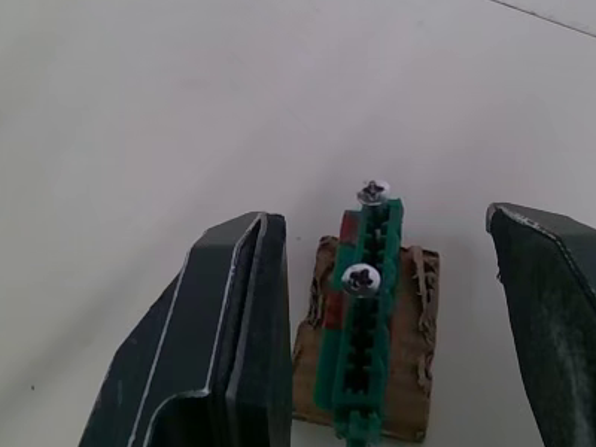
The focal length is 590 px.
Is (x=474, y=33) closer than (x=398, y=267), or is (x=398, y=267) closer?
(x=398, y=267)

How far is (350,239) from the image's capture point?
0.383ft

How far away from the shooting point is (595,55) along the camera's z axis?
0.517 feet

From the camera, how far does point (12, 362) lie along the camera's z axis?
0.388 ft

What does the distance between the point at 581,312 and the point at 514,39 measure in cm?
12.0

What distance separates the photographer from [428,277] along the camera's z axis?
116mm

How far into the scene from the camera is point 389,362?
10.5 centimetres

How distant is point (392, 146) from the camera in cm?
14.1

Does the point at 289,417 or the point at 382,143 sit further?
the point at 382,143

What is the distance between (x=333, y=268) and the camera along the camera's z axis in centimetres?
12.0

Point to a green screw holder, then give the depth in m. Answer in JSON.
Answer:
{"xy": [370, 331], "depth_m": 0.101}

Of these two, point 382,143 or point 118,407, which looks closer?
point 118,407

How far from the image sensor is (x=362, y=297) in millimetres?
104

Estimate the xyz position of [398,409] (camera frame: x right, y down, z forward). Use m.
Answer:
(0.018, 0.032, 0.102)

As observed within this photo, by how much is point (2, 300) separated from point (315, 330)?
68 mm

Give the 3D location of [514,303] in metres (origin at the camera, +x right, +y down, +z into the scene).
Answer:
(0.033, 0.012, 0.089)

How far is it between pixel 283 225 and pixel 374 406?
0.107 ft
